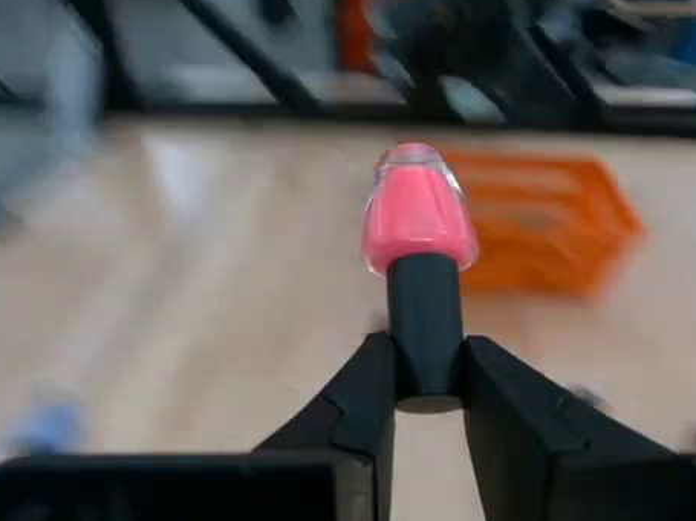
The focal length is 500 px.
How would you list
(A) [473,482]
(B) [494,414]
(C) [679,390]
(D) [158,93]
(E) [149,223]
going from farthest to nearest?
(D) [158,93] > (E) [149,223] > (C) [679,390] > (A) [473,482] > (B) [494,414]

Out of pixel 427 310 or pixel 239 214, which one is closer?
pixel 427 310

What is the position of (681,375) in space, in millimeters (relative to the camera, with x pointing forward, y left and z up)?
(270, -191, -66)

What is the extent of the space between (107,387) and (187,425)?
59 millimetres

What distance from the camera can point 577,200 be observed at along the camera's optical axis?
372 mm

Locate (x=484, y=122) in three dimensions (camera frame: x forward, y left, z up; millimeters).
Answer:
(573, -159, 161)

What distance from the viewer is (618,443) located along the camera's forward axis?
0.06m

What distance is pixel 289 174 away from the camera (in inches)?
20.30

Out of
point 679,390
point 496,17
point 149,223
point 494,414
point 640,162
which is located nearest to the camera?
point 494,414

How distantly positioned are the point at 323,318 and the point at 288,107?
37.4cm

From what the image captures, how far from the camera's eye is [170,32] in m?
0.59

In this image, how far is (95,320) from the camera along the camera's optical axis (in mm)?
335

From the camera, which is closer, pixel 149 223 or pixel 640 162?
pixel 149 223

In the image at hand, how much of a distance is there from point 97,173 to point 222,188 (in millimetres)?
148

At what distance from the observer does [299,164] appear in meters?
0.54

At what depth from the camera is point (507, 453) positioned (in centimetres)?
7.3

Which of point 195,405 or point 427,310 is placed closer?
point 427,310

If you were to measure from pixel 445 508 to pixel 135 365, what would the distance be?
193 mm

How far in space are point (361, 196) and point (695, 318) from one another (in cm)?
28.5

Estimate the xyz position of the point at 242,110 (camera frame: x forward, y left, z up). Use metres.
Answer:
(0.635, 0.132, 0.188)

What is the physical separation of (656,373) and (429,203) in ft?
0.80

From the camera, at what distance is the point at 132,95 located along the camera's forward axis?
0.59 metres

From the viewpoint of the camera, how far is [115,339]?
31.6 centimetres
